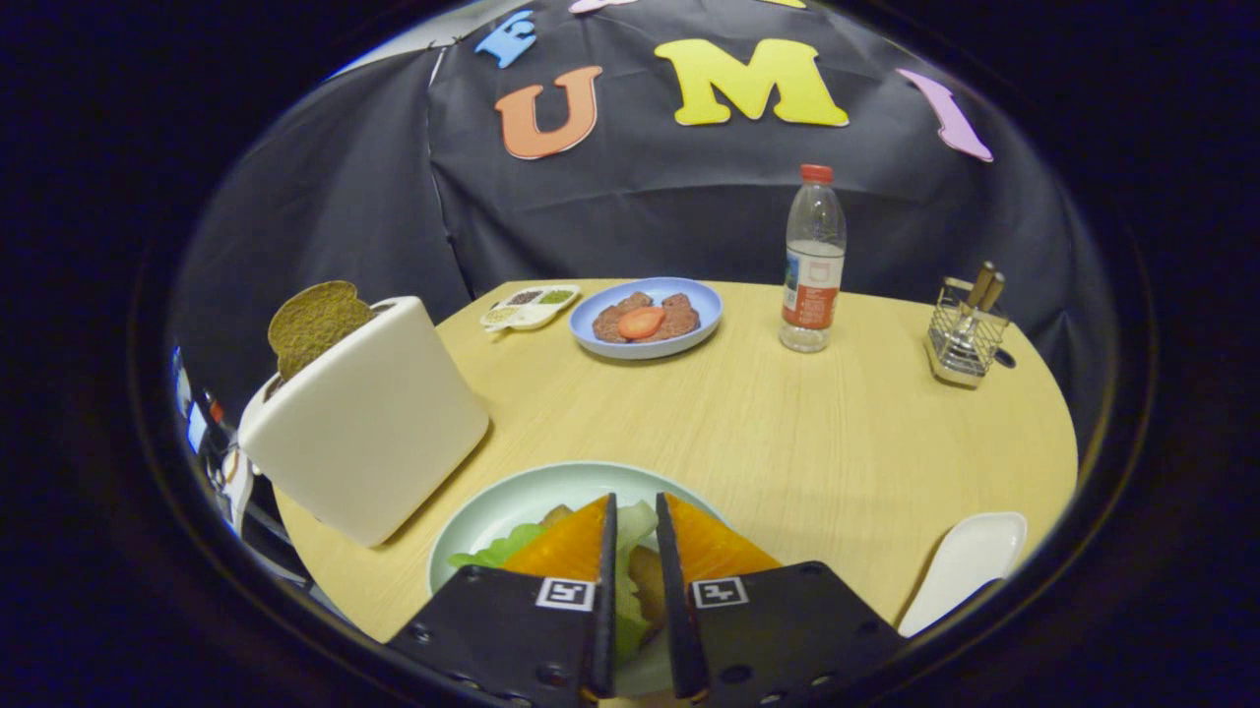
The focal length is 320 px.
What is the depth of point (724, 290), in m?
0.54
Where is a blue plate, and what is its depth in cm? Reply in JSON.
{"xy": [658, 288], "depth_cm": 51.0}
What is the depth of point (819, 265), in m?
0.27
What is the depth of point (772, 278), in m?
0.62
